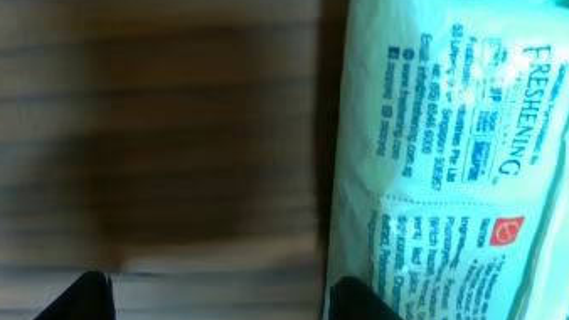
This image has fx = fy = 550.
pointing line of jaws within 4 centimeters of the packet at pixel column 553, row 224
no
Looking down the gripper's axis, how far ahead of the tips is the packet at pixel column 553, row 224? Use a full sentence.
Along where the gripper points, the separation between its tips and the packet at pixel column 553, row 224 is 9 millimeters.
